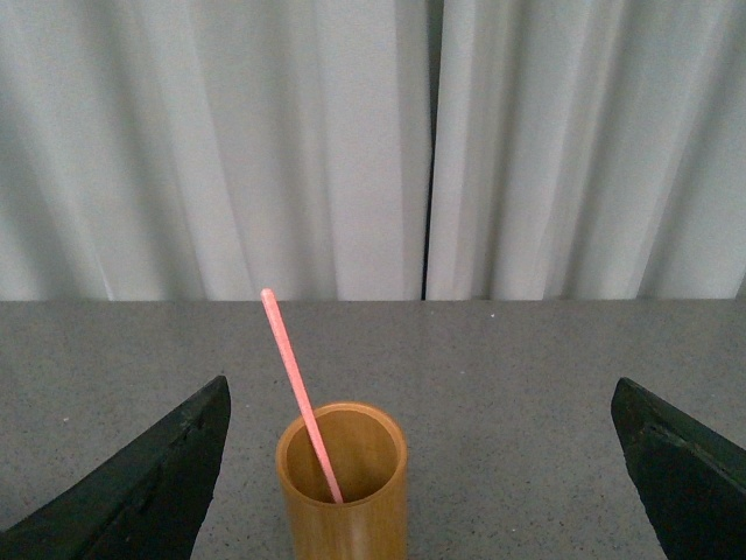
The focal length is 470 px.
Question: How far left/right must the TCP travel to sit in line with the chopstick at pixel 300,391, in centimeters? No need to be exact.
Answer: 6 to the left

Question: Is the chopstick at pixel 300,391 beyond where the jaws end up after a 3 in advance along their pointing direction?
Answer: yes

